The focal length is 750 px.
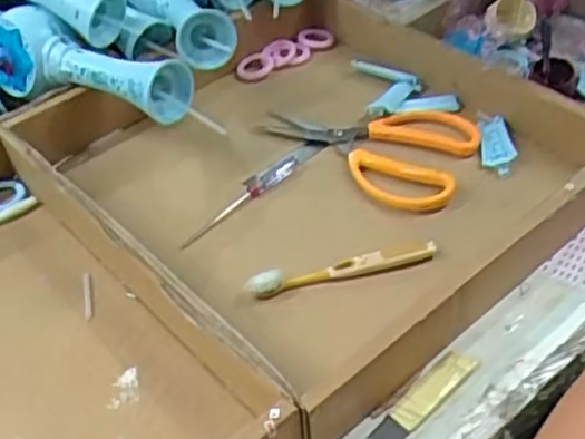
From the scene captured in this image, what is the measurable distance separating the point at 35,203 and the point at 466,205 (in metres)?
0.35

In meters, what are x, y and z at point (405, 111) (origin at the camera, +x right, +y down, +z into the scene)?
(0.101, -0.096, 0.673)

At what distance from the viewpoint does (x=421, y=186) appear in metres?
0.60

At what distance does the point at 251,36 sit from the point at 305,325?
0.34 m

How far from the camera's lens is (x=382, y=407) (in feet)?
1.54

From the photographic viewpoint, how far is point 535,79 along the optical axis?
0.66 meters

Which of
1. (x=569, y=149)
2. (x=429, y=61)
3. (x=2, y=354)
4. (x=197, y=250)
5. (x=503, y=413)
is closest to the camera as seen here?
(x=503, y=413)

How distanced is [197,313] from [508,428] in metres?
0.20

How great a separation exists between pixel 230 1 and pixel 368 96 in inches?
6.52

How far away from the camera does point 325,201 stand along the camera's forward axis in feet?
1.98

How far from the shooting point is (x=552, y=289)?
0.53 m

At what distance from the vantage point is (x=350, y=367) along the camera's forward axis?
42.6cm

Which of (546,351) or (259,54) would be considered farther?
(259,54)

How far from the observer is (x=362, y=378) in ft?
1.41

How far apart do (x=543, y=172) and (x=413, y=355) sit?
22.8cm

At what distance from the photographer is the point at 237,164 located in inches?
25.14

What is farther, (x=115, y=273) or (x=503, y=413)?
(x=115, y=273)

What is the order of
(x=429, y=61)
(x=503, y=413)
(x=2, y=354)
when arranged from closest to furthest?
(x=503, y=413) < (x=2, y=354) < (x=429, y=61)

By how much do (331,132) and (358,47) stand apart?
0.14 meters

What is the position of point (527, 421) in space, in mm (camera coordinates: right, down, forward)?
(148, 127, 470)

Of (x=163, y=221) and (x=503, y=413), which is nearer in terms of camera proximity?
(x=503, y=413)

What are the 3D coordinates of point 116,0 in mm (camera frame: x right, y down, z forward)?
(-154, -191, 665)

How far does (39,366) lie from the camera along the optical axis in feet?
1.66
